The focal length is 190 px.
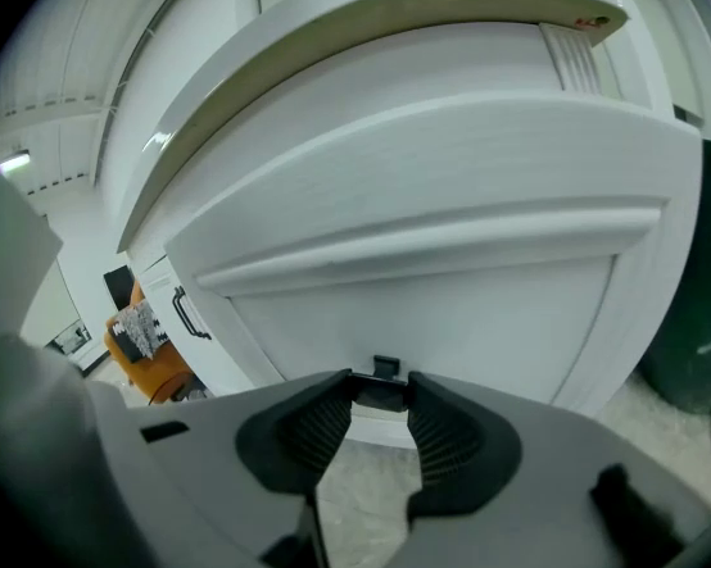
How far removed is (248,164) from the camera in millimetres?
163

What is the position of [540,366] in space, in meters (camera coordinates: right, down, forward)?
(0.206, 0.096, 0.153)

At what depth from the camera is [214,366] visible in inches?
17.48

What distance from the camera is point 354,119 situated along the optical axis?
0.120m

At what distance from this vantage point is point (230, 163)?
0.169m

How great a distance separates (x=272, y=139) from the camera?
145mm

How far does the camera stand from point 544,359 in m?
0.148

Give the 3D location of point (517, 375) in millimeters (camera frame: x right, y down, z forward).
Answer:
(184, 108, 167)

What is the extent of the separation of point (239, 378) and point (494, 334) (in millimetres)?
517

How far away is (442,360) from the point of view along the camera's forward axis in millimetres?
191

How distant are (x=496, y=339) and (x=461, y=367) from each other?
0.052 meters

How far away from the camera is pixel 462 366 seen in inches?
7.31

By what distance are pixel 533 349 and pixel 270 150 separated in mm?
326

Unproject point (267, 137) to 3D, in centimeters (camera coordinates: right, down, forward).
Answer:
(-8.3, -13.1, 14.5)

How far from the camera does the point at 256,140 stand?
0.489 feet

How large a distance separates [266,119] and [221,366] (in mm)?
514
